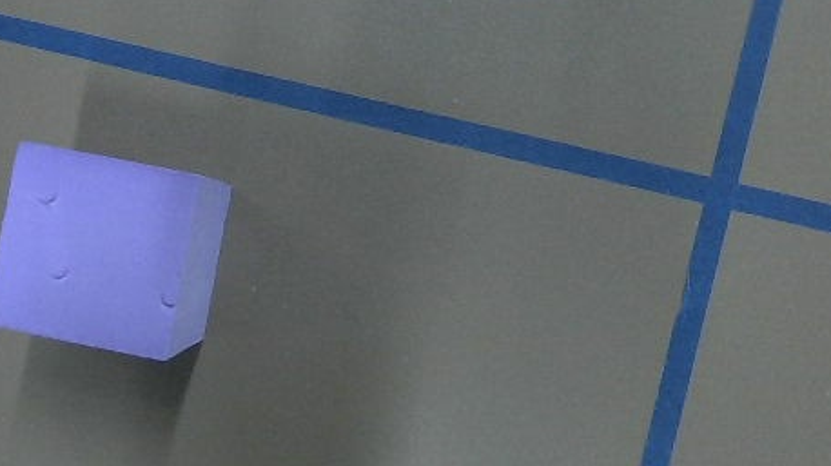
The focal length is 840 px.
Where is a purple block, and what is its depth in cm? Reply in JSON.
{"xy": [111, 242], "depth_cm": 26.6}
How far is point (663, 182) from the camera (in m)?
0.31
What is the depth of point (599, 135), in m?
0.31
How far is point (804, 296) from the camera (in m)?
0.31
